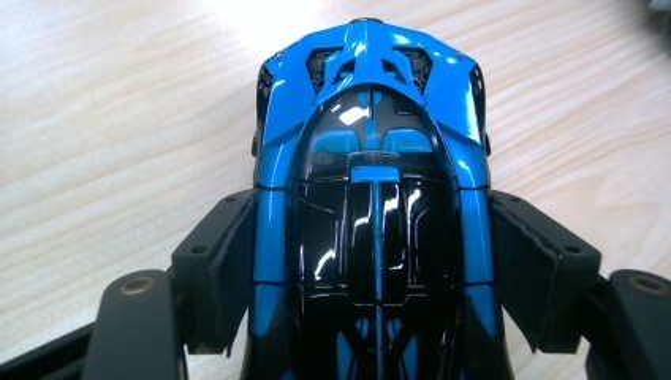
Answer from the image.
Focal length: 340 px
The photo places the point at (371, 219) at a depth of 8.2 centimeters.
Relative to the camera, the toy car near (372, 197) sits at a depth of 8.2 centimeters.
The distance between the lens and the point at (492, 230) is 8.2 centimeters.
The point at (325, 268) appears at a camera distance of 8.2 centimeters.
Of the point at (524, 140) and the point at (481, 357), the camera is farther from the point at (524, 140).
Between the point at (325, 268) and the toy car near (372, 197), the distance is 2.0 centimeters.
